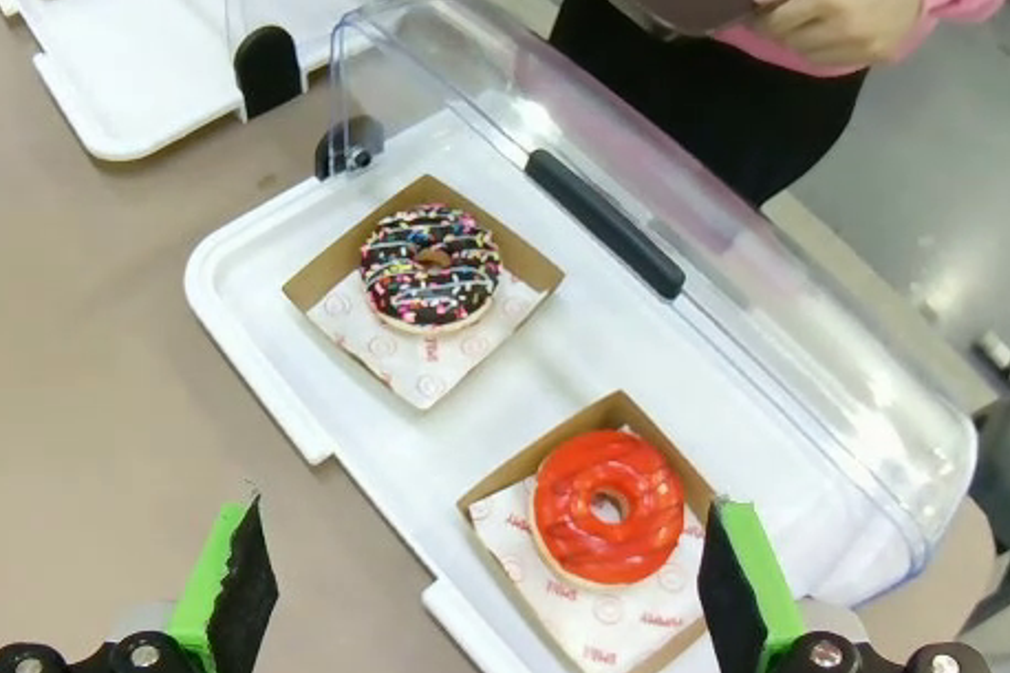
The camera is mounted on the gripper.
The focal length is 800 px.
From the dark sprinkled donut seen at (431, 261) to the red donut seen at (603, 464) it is 7 inches.
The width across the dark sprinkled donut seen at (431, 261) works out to 4 inches.
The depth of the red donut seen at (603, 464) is 18 inches.
